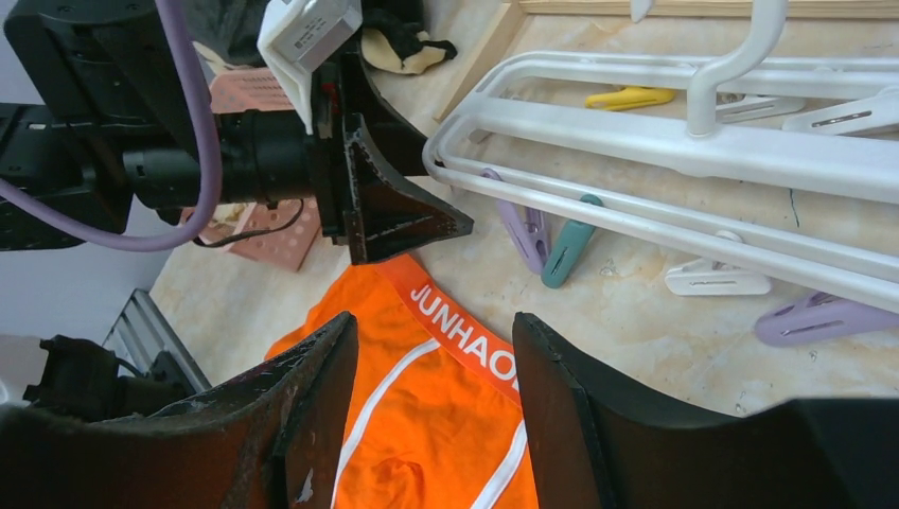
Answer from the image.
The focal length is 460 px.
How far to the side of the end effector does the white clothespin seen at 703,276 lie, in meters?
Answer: 0.138 meters to the right
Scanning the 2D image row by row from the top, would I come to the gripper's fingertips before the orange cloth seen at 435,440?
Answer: yes
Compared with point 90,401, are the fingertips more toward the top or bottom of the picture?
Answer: top
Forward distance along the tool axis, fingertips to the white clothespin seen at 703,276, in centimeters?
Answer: 6.6 centimeters
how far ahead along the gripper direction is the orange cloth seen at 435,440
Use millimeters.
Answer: 19 millimeters
